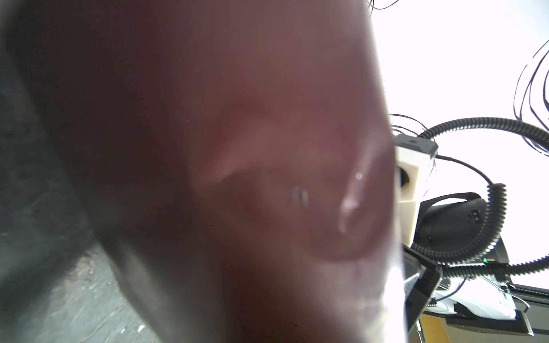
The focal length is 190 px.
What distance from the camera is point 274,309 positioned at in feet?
0.213

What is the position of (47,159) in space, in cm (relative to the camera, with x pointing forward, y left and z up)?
(6.7, 7.9, 0.5)

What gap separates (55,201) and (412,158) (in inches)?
7.38

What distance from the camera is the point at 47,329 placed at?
69 millimetres

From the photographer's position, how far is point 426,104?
21.17 inches

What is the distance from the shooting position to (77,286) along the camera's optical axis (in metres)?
0.077

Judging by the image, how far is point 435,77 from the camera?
0.514 m

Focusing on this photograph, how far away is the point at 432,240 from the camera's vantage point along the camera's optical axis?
0.632 feet

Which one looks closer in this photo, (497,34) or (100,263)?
(100,263)

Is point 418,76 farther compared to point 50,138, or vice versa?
point 418,76

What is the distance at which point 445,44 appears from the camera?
0.489 metres

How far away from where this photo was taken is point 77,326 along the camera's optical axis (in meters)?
0.078

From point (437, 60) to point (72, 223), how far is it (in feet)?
2.393

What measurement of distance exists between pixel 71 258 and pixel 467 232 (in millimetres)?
278

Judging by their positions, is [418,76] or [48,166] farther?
[418,76]

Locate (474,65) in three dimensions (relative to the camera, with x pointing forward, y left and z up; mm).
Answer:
(488, -514, 259)

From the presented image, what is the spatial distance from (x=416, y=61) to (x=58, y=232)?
2.329 feet
